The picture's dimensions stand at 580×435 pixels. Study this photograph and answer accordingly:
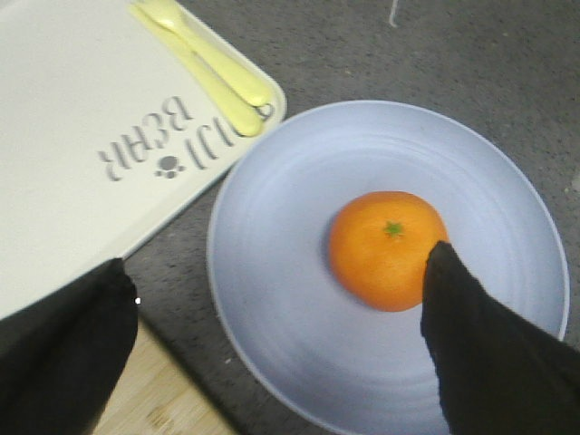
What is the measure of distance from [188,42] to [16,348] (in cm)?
34.8

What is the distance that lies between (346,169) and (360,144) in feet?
0.07

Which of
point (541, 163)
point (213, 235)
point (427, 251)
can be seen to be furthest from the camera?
point (541, 163)

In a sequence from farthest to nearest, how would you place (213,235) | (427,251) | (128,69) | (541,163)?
(128,69) > (541,163) > (213,235) > (427,251)

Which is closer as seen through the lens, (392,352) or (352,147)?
(392,352)

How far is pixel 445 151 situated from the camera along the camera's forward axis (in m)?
0.33

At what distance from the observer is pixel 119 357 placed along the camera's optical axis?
0.315 feet

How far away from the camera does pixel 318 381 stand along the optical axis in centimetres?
27.5

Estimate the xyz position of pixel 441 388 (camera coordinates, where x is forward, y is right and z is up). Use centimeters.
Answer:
(9.7, 3.3, -4.1)

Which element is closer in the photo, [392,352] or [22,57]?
[392,352]

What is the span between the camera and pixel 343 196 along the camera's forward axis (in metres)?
0.33

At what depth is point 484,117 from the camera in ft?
1.18

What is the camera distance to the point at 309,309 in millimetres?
293

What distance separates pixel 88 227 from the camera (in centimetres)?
31.3

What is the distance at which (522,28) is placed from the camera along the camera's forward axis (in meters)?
0.40

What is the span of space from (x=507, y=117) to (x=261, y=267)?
231 mm

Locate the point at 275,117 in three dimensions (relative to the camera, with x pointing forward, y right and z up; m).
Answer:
(0.348, -0.012, 0.063)

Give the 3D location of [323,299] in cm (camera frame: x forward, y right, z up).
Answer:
(29.6, 2.2, -6.8)

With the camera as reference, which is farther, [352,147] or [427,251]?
[352,147]

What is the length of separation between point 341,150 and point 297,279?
4.02 inches

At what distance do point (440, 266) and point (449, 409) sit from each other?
2.9 cm

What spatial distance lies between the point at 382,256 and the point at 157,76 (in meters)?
0.24

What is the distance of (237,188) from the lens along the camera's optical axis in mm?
301
